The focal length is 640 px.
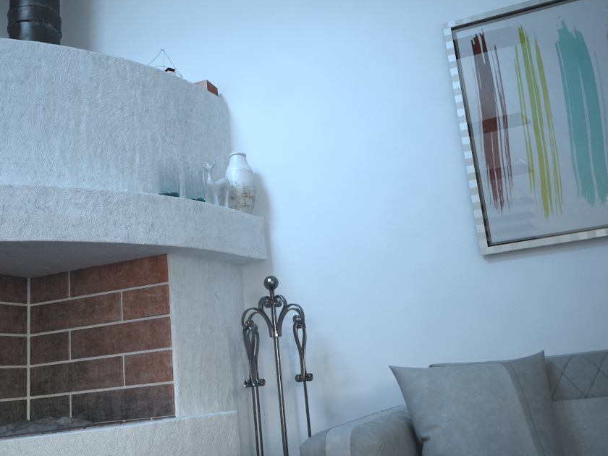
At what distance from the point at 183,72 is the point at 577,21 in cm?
213

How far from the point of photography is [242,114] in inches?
140

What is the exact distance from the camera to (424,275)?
120 inches

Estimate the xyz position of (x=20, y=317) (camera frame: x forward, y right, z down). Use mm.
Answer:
(3042, -1334, 421)

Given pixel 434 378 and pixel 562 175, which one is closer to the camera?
pixel 434 378

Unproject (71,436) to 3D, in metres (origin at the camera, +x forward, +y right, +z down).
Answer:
(2.36, -0.85, 0.76)

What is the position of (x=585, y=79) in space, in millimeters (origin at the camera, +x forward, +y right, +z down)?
(2913, 1288, -676)

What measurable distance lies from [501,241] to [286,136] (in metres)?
1.25

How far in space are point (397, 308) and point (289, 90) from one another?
51.7 inches

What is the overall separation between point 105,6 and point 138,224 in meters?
2.01

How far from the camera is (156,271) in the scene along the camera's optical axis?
9.53ft

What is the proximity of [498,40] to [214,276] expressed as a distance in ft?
5.86

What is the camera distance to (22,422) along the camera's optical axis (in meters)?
2.70

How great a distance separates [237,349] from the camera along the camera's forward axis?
318cm

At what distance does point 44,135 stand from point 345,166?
143cm

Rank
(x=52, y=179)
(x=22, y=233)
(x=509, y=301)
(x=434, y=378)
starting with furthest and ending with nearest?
(x=509, y=301) > (x=52, y=179) > (x=22, y=233) > (x=434, y=378)

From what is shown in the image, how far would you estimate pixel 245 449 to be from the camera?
307cm

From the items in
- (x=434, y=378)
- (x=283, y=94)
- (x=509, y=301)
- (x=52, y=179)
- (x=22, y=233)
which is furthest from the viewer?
(x=283, y=94)

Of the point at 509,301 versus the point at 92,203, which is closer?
the point at 92,203

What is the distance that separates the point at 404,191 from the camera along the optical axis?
315cm

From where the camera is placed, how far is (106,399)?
2868 millimetres

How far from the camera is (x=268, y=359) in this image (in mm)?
3235
